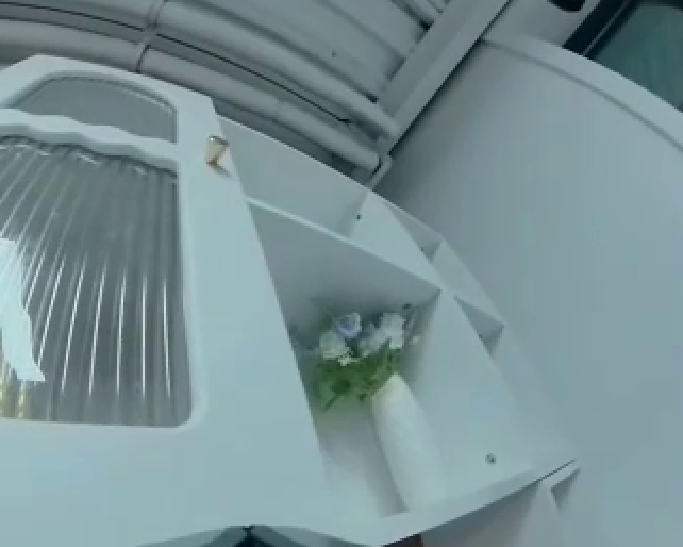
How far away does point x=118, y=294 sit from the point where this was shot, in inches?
5.3
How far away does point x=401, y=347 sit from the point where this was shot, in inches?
19.7
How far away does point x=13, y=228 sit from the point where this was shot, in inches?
4.9
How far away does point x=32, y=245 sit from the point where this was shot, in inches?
4.9
